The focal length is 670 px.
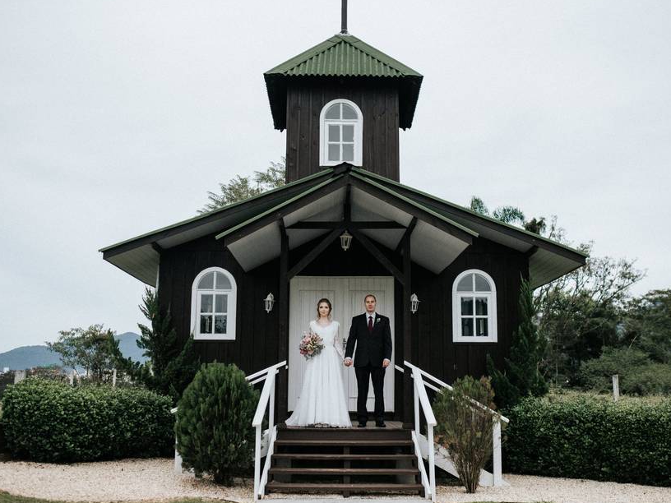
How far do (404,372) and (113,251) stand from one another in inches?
223

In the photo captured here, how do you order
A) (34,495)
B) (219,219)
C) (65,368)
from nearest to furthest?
(34,495) < (219,219) < (65,368)

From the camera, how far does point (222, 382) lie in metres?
8.99

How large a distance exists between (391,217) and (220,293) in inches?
151

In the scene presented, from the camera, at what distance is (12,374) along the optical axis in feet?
75.3

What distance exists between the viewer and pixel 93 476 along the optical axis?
9624 millimetres

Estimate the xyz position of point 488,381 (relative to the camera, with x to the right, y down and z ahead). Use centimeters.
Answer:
(217, 184, 940)

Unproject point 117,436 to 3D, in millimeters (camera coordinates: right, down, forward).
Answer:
(-3659, 3093, 11195)

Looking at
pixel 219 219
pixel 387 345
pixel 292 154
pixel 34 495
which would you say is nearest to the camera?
pixel 34 495

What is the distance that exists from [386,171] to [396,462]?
22.7ft

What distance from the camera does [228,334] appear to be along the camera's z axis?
12.6 m

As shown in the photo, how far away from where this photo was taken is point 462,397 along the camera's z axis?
9146 mm

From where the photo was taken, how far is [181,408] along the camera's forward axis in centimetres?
912

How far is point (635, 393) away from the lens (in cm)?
2795

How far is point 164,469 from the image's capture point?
1049 cm

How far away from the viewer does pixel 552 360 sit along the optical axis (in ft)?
110

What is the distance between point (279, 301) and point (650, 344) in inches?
1153

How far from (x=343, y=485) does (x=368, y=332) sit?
7.77 ft

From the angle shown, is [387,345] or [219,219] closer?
[387,345]

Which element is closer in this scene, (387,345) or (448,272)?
(387,345)

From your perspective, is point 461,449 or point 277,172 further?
point 277,172

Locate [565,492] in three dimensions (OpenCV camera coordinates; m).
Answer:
(3.26, 3.42, 9.43)

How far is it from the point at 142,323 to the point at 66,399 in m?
2.05
